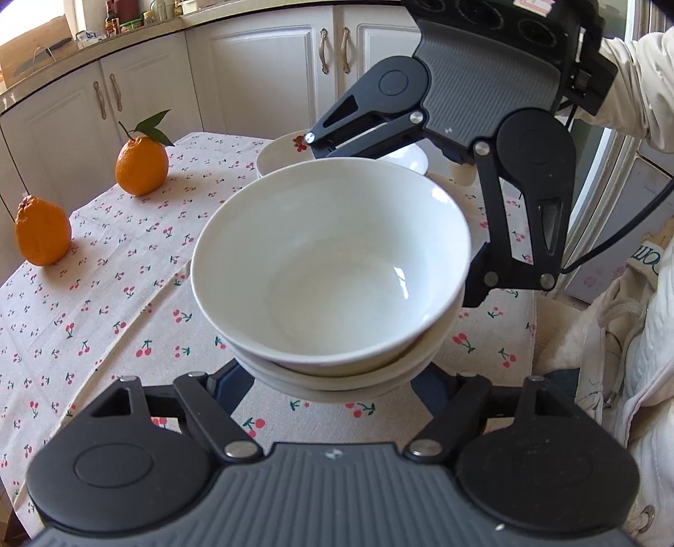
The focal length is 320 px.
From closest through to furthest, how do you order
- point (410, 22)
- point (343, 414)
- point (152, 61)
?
point (343, 414), point (410, 22), point (152, 61)

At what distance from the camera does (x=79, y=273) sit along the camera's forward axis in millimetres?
268

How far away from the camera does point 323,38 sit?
0.675 m

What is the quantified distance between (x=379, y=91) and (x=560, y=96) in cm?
10.0

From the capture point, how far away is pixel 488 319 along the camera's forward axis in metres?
0.222

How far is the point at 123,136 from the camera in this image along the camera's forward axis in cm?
81.8

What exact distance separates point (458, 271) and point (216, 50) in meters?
1.190

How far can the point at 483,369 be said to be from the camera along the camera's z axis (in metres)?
0.192

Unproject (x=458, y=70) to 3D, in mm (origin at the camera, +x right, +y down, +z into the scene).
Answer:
(66, -111, 127)

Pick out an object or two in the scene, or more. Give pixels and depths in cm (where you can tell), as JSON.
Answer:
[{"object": "pale sleeve", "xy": [640, 88]}, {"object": "cherry-print cloth", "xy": [105, 316], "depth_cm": 23.1}, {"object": "leaf", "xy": [152, 122], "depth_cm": 31.6}]

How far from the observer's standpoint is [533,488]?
41 mm

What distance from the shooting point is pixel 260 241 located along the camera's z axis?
0.146m

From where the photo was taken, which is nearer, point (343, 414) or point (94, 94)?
point (343, 414)

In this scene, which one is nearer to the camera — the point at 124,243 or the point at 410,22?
the point at 124,243

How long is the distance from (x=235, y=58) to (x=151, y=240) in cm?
90.9

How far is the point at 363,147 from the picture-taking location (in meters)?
0.161

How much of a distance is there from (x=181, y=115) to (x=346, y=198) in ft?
3.968

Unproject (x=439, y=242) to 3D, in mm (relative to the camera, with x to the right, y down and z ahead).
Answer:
(44, -17, 125)
